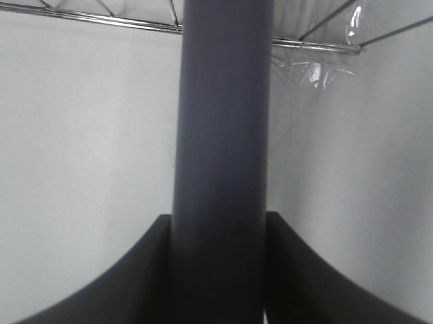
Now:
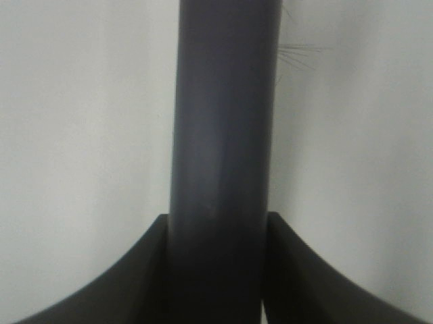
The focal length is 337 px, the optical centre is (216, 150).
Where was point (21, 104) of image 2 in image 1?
out of view
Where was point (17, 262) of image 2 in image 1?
out of view
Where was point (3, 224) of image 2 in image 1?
out of view
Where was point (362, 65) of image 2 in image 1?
hidden
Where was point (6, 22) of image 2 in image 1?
out of view
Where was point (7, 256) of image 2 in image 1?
out of view
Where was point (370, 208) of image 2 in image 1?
out of view
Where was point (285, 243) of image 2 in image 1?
on the gripper
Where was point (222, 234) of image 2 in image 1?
moved
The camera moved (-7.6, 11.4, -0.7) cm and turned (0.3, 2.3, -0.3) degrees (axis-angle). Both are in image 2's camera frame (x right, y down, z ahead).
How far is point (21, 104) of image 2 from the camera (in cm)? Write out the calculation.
In image 1: out of view, so can't triangulate
Depth by eye: about 24.2 cm
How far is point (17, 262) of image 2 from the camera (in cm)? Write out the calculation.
In image 1: out of view, so can't triangulate
Depth by eye: about 26.7 cm
